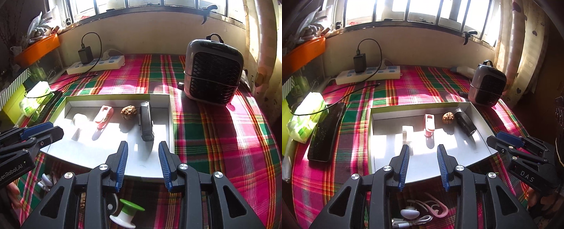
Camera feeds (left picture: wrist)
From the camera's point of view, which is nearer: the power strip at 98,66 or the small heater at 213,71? the small heater
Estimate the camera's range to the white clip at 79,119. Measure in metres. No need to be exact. about 0.20 m
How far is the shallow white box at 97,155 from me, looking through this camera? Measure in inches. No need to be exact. about 7 in
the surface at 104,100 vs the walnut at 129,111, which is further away the surface at 104,100
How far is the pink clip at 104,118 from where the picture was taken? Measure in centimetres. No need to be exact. about 21 cm
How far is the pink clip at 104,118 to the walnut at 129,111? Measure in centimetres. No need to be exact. about 5 cm
